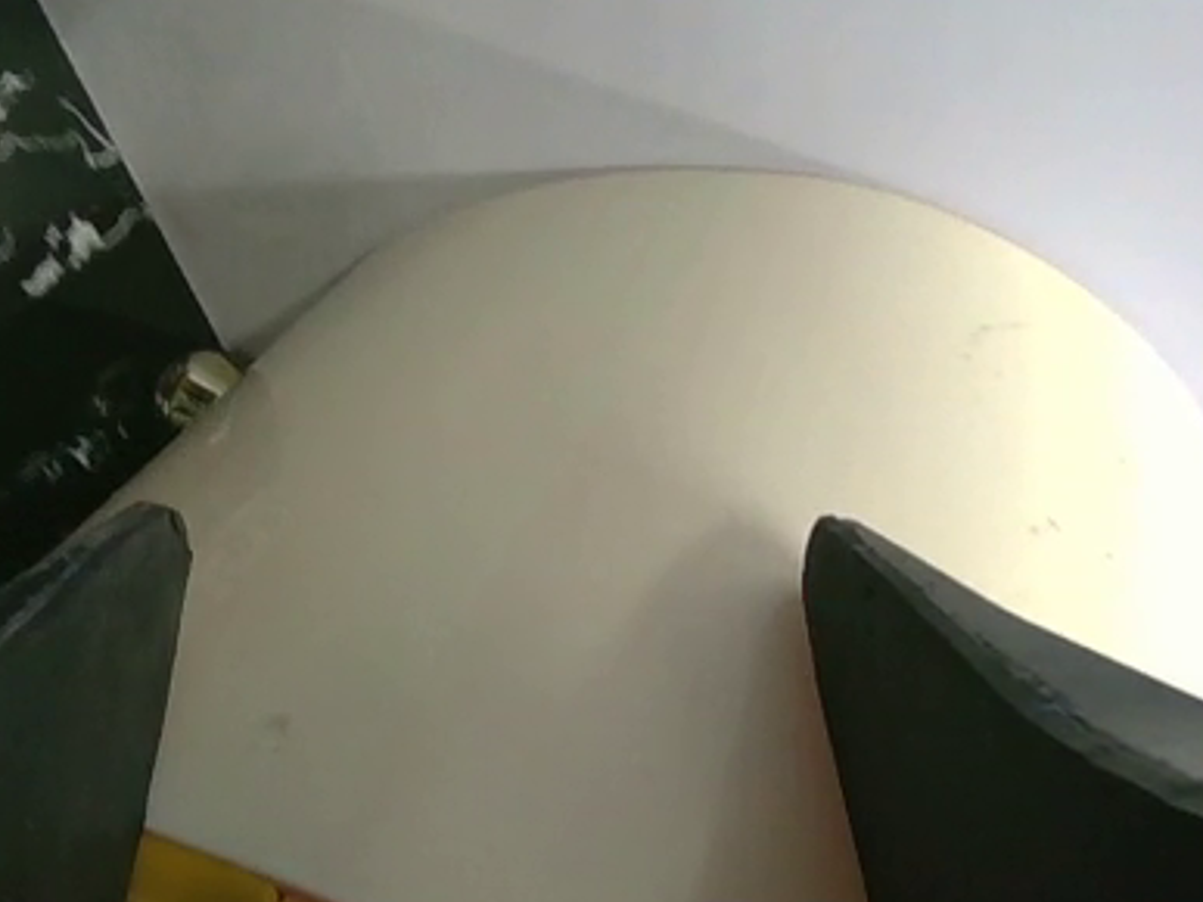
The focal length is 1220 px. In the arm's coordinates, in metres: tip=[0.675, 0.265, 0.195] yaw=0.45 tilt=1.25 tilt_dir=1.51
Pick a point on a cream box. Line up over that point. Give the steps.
Cream box: at (691, 533)
Where the gripper would land: (477, 548)
Error right in the image ~ 0.017 m
Error up in the image ~ 0.002 m
Image right, in the arm's axes = (cos(yaw), sin(yaw)) = (cos(0.45), sin(0.45)) = (0.900, 0.435)
Image up, in the arm's axes = (-sin(yaw), cos(yaw)) = (-0.435, 0.900)
Move = error right * image right + error up * image up = 0.017 * (0.900, 0.435) + 0.002 * (-0.435, 0.900) = (0.014, 0.009) m
Target = tip + move = (0.675, 0.265) + (0.014, 0.009) = (0.689, 0.274) m
Length of the move = sqrt(0.014**2 + 0.009**2) = 0.017 m
Lined up to begin with (within 0.02 m)? 0.017 < 0.02, so yes
